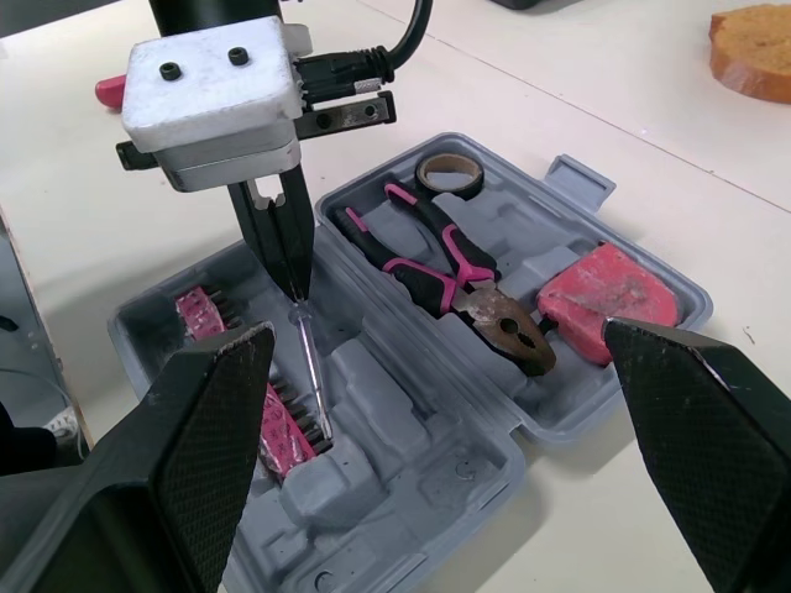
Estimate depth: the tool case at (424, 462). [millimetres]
205 millimetres.
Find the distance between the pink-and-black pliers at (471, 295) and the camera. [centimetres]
25 centimetres.
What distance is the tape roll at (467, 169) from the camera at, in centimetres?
32 centimetres.
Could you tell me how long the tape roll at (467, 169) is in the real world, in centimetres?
4 centimetres.
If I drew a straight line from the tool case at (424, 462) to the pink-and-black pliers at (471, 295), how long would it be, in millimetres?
88 millimetres.
